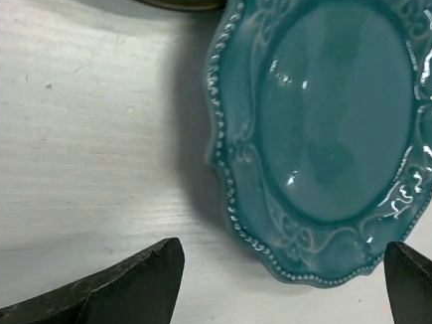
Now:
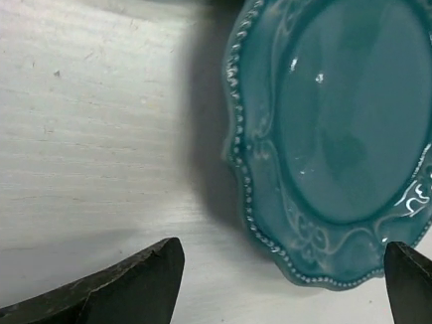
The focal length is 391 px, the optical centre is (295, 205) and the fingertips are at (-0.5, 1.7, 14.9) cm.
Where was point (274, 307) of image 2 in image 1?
[262, 305]
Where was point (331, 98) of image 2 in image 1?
[312, 105]
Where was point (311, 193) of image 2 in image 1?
[295, 194]
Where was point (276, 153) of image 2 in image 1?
[259, 156]
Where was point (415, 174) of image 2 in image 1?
[398, 175]
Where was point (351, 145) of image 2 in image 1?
[334, 148]
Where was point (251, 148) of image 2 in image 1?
[233, 152]
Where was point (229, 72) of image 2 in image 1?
[209, 81]
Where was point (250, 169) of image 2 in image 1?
[233, 171]
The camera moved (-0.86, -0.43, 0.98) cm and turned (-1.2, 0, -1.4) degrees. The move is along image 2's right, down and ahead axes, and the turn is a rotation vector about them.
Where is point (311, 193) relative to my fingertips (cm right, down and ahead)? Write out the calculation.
In image 1: (295, 194)
Lens distortion: small
Corrected for the turn = (295, 194) rotated by (1.2, 0, 1.4) degrees = (295, 186)
Shift in x = 295 - 311 = -16 px
Pixels from centre = 295 - 295 = 0 px
Depth = (focal length * move right - pixels from centre * move ahead) / shift = (391 * (-0.86) - 0 * 0.98) / (-16) = (-336.26 - 0) / (-16) = -336.26 / (-16) = 21.0 cm
Right of the camera = (x - centre x) * depth / focal length = (311 - 295) * 21.0 / 391 = 0.9 cm
Down from the camera = (y - centre y) * depth / focal length = (193 - 205) * 21.0 / 391 = -0.6 cm
From the fingertips = (right, down, depth) - fingertips = (0.9, -0.6, 21.0) - (-0.5, 1.7, 14.9) = (1.4, -2.3, 6.1) cm
Would the fingertips close on that exact spot? no
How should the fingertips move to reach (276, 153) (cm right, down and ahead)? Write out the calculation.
In image 1: (259, 156)
Lens distortion: small
Corrected for the turn = (259, 156) rotated by (1.2, 0, 1.4) degrees = (260, 147)
Shift in x = 260 - 276 = -16 px
Pixels from centre = 260 - 295 = -35 px
Depth = (focal length * move right - pixels from centre * move ahead) / shift = (391 * (-0.86) - (-35) * 0.98) / (-16) = (-336.26 - (-34.3)) / (-16) = -301.96 / (-16) = 18.9 cm
Right of the camera = (x - centre x) * depth / focal length = (276 - 295) * 18.9 / 391 = -0.9 cm
Down from the camera = (y - centre y) * depth / focal length = (153 - 205) * 18.9 / 391 = -2.5 cm
From the fingertips = (right, down, depth) - fingertips = (-0.9, -2.5, 18.9) - (-0.5, 1.7, 14.9) = (-0.4, -4.2, 4.0) cm
Would the fingertips close on that exact spot? no
